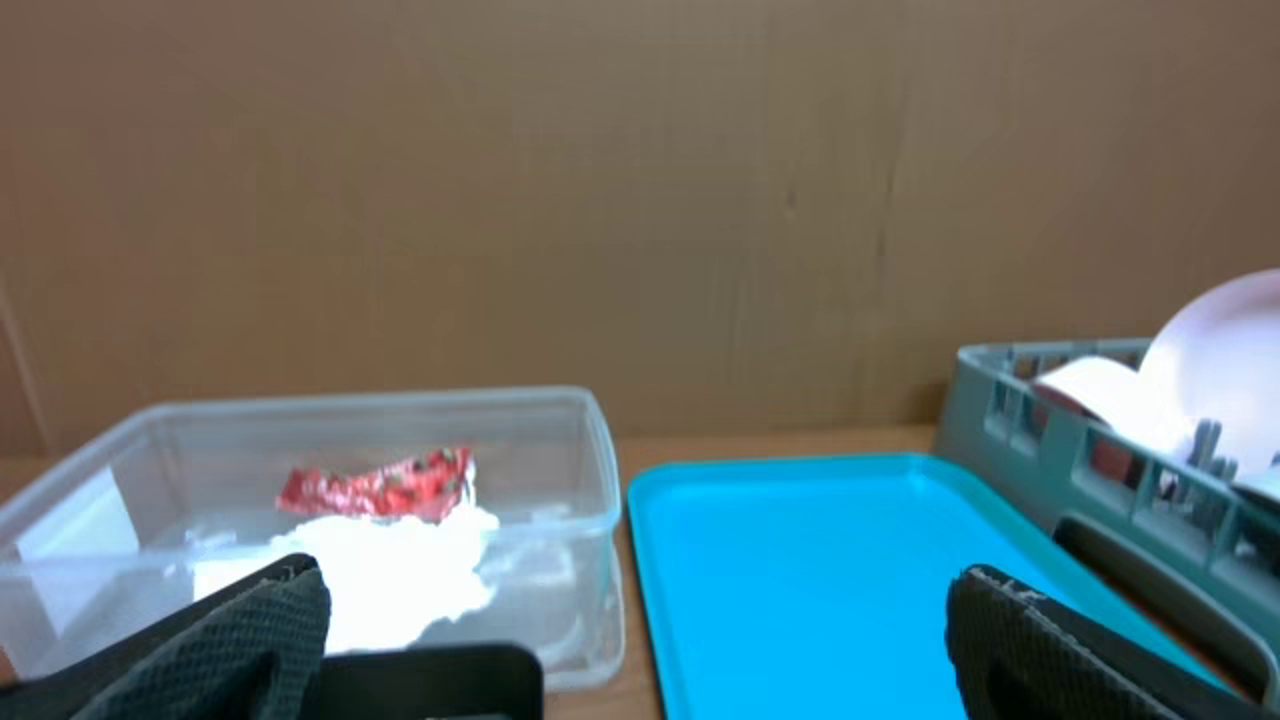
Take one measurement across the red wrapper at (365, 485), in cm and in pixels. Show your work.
Actual size ≈ 12.3 cm
Opposite edges: (287, 485), (469, 485)
Size in pixels = 469 - 287 = 182 px
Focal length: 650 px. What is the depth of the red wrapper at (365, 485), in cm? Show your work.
Distance from the camera = focal length × actual size / size in pixels = 650 × 12.3 / 182 = 43.9 cm
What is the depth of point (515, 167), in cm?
56.4
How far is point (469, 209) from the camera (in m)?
0.571
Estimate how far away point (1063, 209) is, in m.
0.645
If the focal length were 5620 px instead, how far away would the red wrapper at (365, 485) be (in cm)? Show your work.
Distance from the camera = focal length × actual size / size in pixels = 5620 × 12.3 / 182 = 379.8 cm
